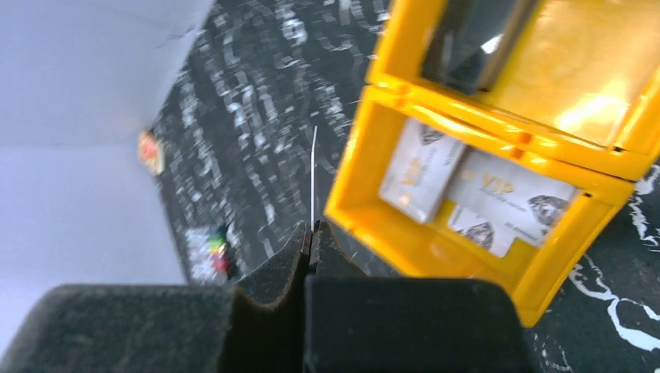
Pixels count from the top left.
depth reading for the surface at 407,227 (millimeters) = 303
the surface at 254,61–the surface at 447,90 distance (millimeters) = 318
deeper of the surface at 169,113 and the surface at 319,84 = surface at 169,113
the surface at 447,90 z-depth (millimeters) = 267
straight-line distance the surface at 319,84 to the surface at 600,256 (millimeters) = 317
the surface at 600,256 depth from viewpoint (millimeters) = 236
